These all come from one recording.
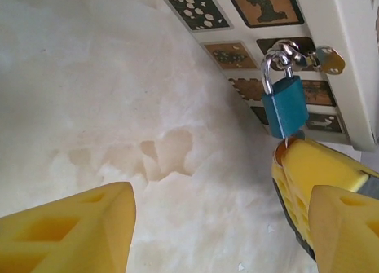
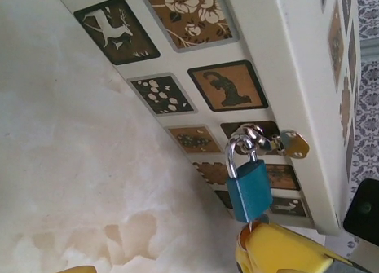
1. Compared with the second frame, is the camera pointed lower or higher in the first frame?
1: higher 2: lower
2
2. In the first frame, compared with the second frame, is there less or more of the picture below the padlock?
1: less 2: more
2
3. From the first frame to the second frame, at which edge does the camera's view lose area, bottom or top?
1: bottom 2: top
1
